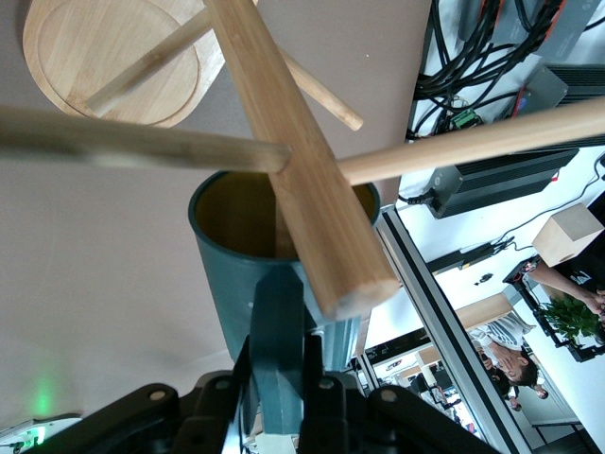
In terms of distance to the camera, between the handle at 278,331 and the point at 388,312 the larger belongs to the point at 388,312.
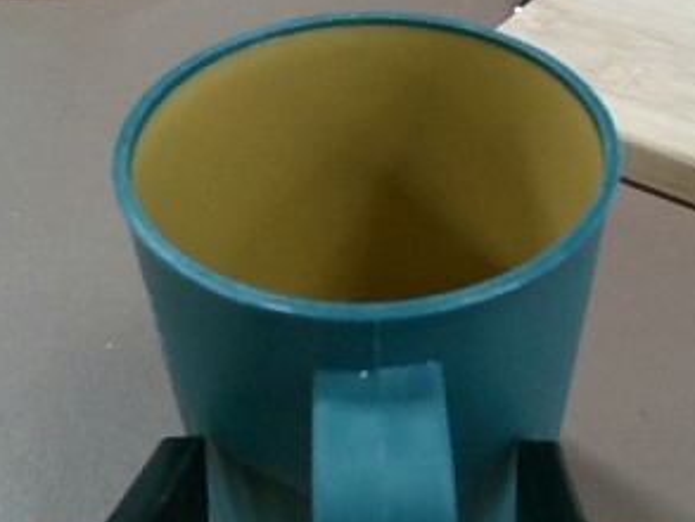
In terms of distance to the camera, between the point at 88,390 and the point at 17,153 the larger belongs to the point at 17,153.
